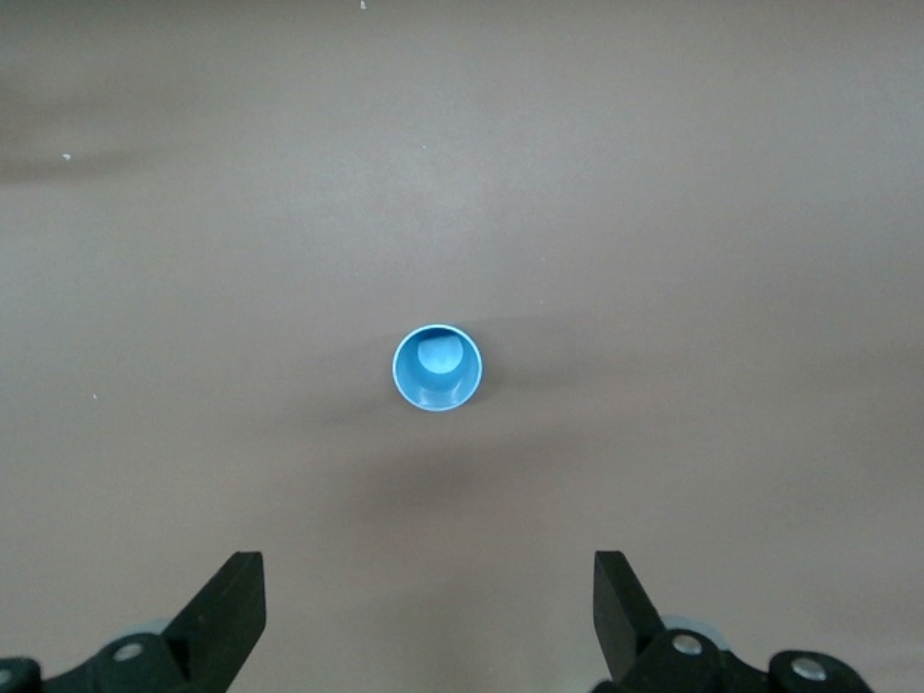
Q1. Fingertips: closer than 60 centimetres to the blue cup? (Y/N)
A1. Y

